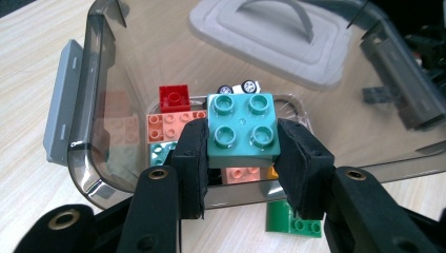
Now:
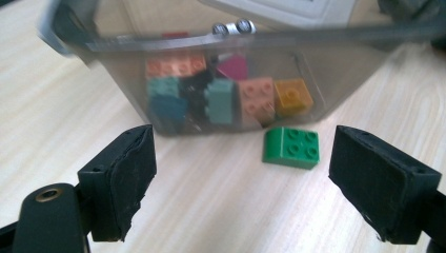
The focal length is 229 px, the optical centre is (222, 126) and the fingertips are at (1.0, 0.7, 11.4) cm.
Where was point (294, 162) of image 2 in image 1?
[297, 235]
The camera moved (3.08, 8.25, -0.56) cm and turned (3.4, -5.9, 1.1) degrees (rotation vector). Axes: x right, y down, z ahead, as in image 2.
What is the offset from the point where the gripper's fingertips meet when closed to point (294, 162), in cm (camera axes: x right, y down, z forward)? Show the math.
In image 1: (297, 235)
Lens distortion: small
Corrected for the turn = (297, 235) rotated by (-3.4, 5.9, -1.1) degrees = (329, 255)
Parallax in y = 255 - 162 = 93 px
Pixels from centre = 255 - 126 = 129 px
Depth = (focal length × move down - pixels from centre × move ahead) / parallax = (229 × 8.25 - 129 × (-0.56)) / 93 = (1889.25 - (-72.24)) / 93 = 1961.49 / 93 = 21.1 cm
Right of the camera = (x - centre x) × depth / focal length = (294 - 222) × 21.1 / 229 = 6.6 cm
Down from the camera = (y - centre y) × depth / focal length = (162 - 126) × 21.1 / 229 = 3.3 cm
From the fingertips = (right, down, depth) - fingertips = (6.6, 3.3, 21.1) - (1.0, 0.7, 11.4) = (5.6, 2.6, 9.7) cm
Would the fingertips close on that exact spot? no
